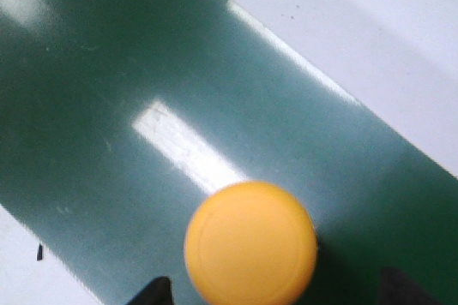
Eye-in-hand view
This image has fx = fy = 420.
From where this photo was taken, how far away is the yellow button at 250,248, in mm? 120 mm
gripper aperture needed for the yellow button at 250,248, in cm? 3.9 cm
